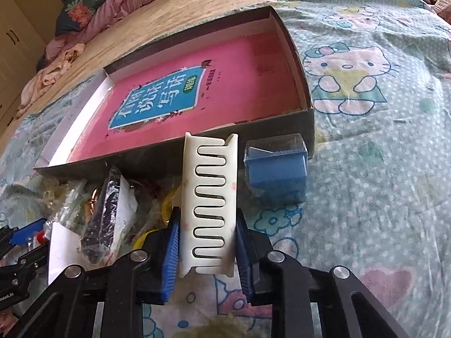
Say the depth of the small blue box located at 275,161.
A: 0.148 m B: 0.103 m
Answer:
B
Width across the small blue box located at 275,161, please.
A: 0.008 m B: 0.016 m C: 0.030 m
Answer:
C
